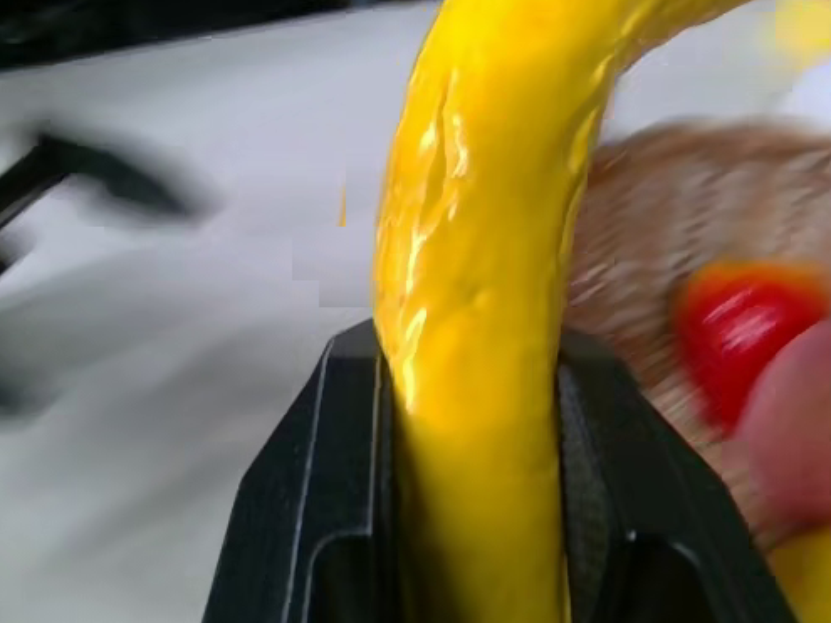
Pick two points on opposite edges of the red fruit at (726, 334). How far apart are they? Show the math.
Physical size ≈ 5.4 cm
Opposite edges: (690, 379), (784, 265)
Size in pixels = sqrt((784 - 690)^2 + (379 - 265)^2) = 148 px
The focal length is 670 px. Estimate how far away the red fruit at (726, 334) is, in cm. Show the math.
Distance = focal length * physical size / size in pixels = 670 * 5.4 / 148 = 24.4 cm
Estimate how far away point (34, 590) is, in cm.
22.1
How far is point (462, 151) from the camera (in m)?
0.07
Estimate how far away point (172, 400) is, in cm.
27.2
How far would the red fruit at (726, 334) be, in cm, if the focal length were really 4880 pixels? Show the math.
Distance = focal length * physical size / size in pixels = 4880 * 5.4 / 148 = 178.1 cm
